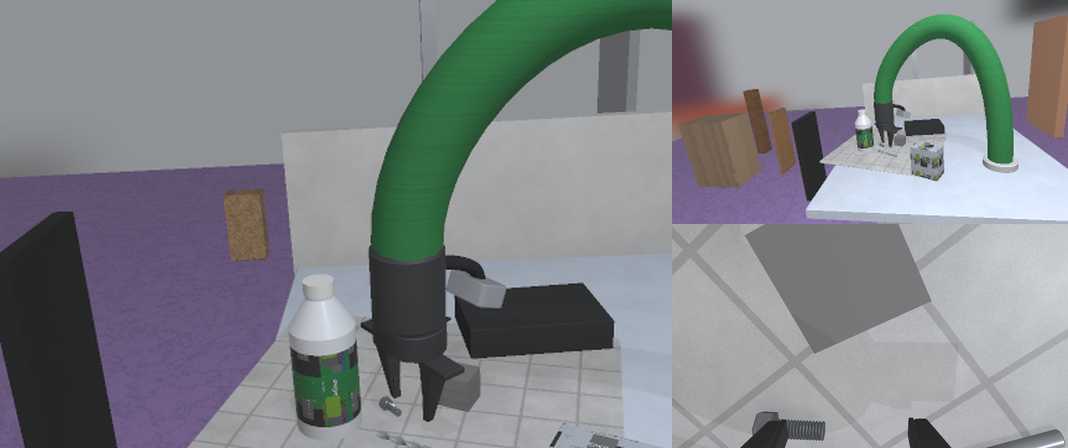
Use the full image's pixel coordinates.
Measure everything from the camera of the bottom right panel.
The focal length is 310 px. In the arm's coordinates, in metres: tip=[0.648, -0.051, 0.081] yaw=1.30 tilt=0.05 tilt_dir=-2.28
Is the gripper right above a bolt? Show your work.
Bolt: pixel (793, 427)
Where the gripper would land: (851, 405)
Gap right in the image: about -0.022 m
Gap up in the image: about -0.005 m
Image right, in the arm's axes = (cos(yaw), sin(yaw)) = (cos(1.30), sin(1.30)) = (0.267, 0.964)
Image up, in the arm's axes = (-sin(yaw), cos(yaw)) = (-0.964, 0.267)
Move = gap right * image right + gap up * image up = -0.022 * (0.267, 0.964) + (-0.005) * (-0.964, 0.267) = (-0.001, -0.023) m
New position = tip + move = (0.648, -0.051) + (-0.001, -0.023) = (0.647, -0.074) m
Length of the move = sqrt((-0.001)^2 + (-0.023)^2) = 0.023 m
Lined up (within 0.02 m)? 0.023 >= 0.02, so no
